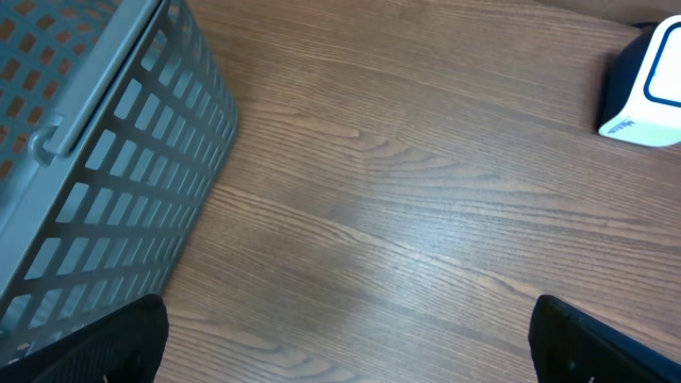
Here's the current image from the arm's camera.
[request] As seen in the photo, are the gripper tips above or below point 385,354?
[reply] Above
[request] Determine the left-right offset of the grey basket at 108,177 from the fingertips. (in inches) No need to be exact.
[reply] 6in left
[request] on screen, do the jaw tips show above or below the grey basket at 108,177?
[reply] Below
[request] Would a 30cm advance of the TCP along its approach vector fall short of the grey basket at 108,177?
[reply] Nope
